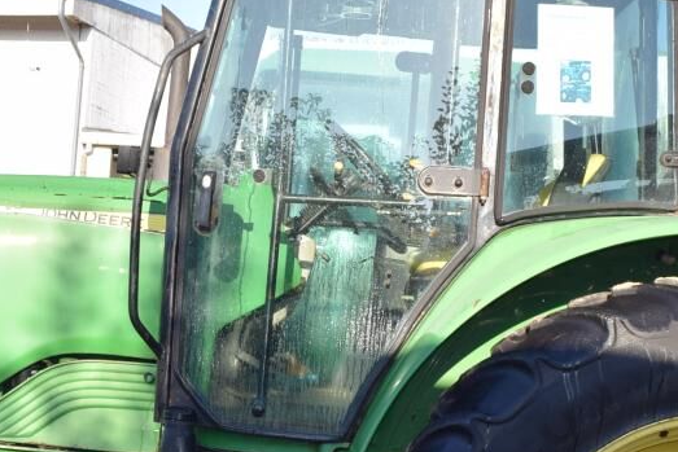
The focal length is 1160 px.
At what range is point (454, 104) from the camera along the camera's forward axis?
2.90 meters

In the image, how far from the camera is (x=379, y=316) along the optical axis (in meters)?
2.89

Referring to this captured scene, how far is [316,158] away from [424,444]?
0.83 m

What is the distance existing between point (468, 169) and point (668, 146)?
521 millimetres

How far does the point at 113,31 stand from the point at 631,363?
14362 mm

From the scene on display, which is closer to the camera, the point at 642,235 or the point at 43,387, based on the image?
the point at 642,235

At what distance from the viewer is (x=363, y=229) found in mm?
2900

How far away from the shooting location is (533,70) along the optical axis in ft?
9.53

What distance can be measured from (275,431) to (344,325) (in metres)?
0.32

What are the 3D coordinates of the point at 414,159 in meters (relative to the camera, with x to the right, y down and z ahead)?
(0.18, -0.16, 2.89)

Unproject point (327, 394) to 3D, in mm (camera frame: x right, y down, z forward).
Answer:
(-30, 425, 2889)

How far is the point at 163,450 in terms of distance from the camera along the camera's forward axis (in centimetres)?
284

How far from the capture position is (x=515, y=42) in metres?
2.90

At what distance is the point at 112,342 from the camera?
10.5 ft

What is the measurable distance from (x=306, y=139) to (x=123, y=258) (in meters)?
0.68

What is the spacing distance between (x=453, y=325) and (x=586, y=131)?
2.07ft

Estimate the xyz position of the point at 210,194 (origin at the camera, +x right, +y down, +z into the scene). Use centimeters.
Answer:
(-32, -8, 291)

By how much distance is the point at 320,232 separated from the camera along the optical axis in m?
2.91

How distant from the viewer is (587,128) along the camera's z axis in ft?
9.58
